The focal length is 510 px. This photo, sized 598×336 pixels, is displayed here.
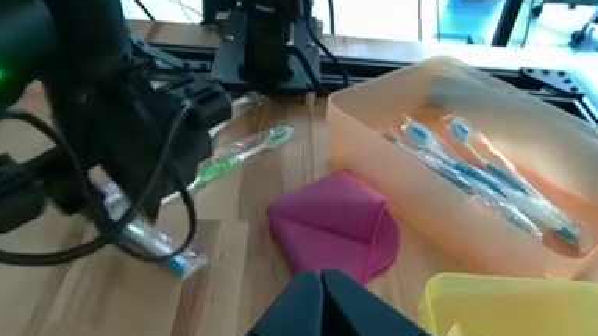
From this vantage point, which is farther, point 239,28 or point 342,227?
point 239,28

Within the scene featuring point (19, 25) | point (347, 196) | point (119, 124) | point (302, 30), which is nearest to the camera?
point (19, 25)

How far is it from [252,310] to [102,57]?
195 millimetres

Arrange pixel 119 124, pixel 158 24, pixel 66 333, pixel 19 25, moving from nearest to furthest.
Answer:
1. pixel 19 25
2. pixel 119 124
3. pixel 66 333
4. pixel 158 24

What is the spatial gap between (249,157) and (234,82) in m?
0.123

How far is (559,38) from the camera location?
3.419 m

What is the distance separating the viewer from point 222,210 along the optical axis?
43.8 centimetres

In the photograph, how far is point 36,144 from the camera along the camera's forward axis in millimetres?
485

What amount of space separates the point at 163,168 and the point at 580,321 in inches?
11.03

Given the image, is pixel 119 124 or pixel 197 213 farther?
pixel 197 213

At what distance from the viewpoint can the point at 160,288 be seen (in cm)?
36.3

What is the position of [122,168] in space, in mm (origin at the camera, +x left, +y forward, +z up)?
(104, 294, 0)

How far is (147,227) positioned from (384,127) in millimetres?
269

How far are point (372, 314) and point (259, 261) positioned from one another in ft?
1.054

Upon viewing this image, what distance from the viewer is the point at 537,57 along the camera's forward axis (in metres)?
0.723

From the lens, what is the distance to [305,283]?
9.4 cm

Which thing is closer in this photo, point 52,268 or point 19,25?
point 19,25

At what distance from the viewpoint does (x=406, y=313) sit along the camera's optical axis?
1.201 ft

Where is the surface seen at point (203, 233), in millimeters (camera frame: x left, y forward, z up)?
(79, 413, -55)

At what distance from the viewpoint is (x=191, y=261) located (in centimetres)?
38.5

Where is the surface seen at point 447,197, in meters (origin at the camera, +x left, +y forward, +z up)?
(-0.117, 0.404, -0.024)

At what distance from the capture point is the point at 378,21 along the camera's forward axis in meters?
3.165

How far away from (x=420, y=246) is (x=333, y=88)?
10.07 inches
